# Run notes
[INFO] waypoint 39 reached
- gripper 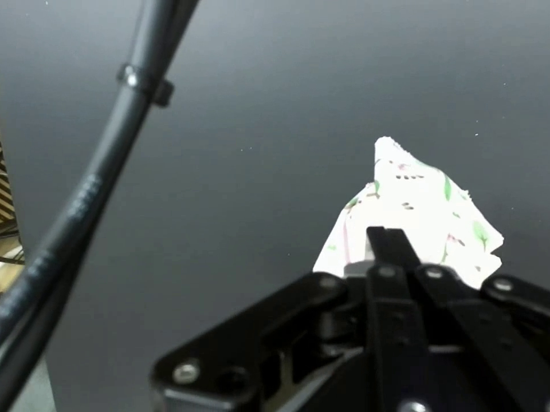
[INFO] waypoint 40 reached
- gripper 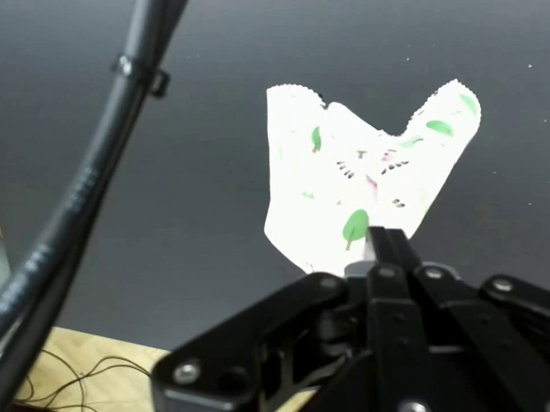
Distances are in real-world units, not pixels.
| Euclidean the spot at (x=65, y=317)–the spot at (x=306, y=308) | 763 millimetres. |
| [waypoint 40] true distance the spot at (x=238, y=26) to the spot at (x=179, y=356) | 449 millimetres. |
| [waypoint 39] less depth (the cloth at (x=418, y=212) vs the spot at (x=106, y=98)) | The cloth at (x=418, y=212). |
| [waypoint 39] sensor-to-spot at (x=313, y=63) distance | 436 millimetres. |
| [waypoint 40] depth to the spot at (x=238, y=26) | 476 millimetres. |
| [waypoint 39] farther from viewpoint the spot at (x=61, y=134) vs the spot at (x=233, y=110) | The spot at (x=61, y=134). |
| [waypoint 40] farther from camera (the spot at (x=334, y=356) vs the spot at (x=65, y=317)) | The spot at (x=65, y=317). |
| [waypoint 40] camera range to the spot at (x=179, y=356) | 92 millimetres. |
